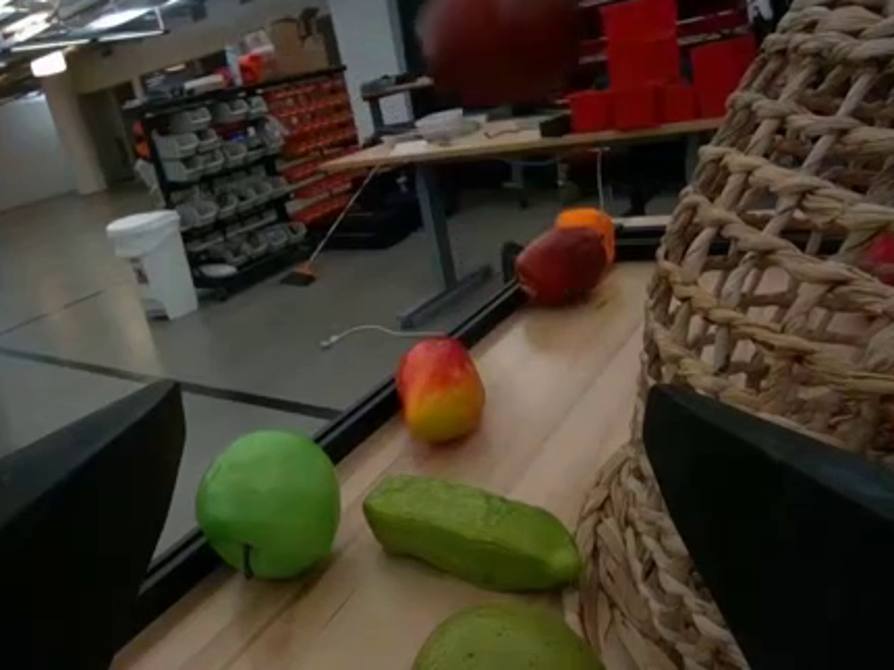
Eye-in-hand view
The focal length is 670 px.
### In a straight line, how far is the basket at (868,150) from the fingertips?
15.9 centimetres

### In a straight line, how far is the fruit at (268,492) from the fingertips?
27.5 centimetres

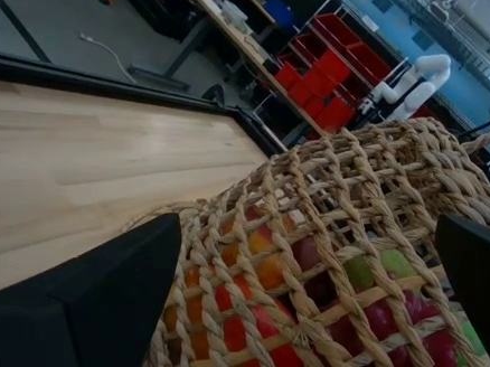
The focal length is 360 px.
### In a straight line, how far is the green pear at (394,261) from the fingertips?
11.4 centimetres

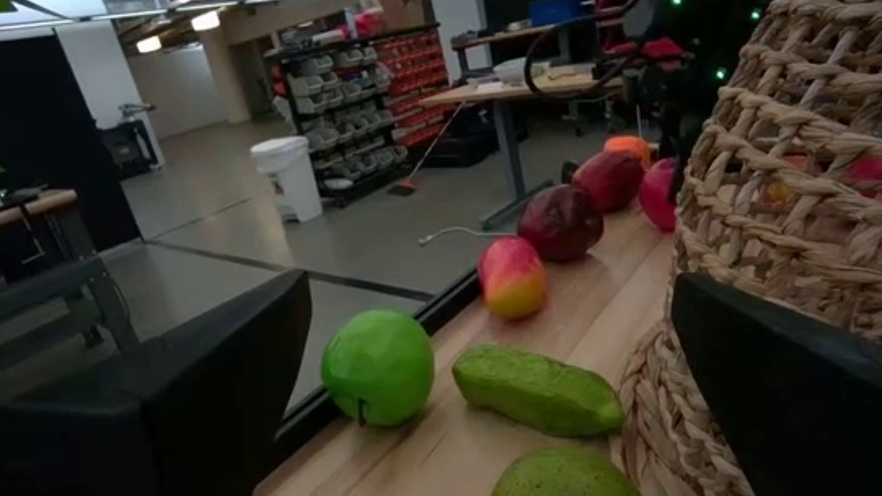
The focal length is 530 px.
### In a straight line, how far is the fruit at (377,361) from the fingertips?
27.8 centimetres

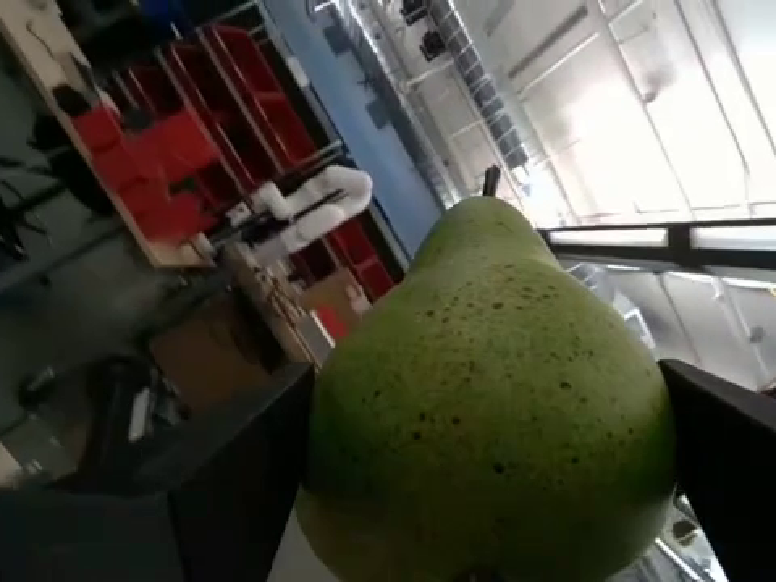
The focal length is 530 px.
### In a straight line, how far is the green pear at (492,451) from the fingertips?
3.0 centimetres

